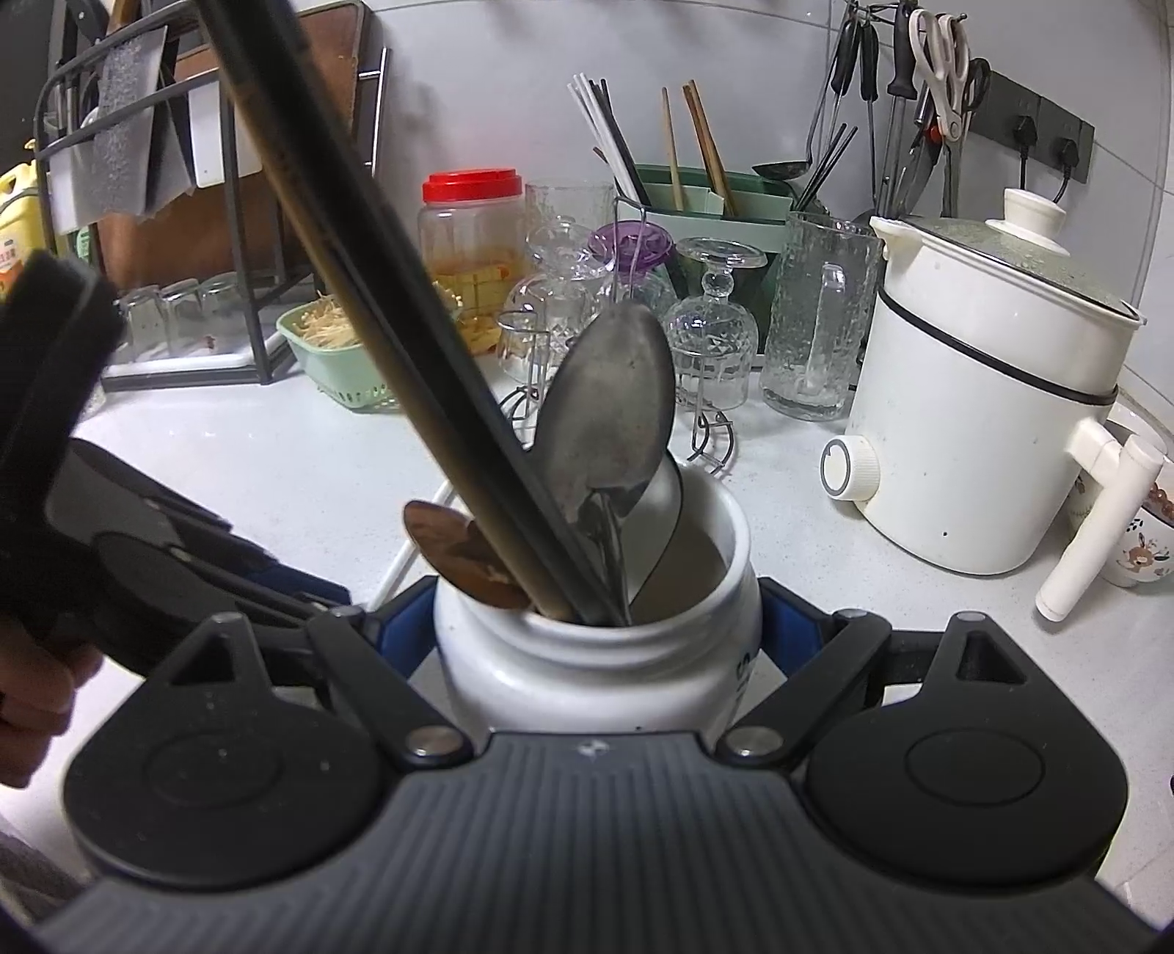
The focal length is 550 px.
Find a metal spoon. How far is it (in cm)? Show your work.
Pixel: (605, 419)
Endpoints: (536, 431), (661, 463)
Size in the image = √((661 − 536)² + (463 − 431)²) = 129 px
Actual size ≈ 2.5 cm
Depth = focal length × actual size ÷ size in the image = 550 × 2.5 ÷ 129 = 10.7 cm
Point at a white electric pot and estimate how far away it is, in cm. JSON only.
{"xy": [996, 352], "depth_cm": 20.3}
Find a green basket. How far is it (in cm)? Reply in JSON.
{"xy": [344, 372], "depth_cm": 36.0}
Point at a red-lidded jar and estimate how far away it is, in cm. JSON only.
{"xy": [475, 210], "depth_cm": 42.5}
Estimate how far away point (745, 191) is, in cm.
43.7
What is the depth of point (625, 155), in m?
0.390
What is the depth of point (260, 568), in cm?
18.3
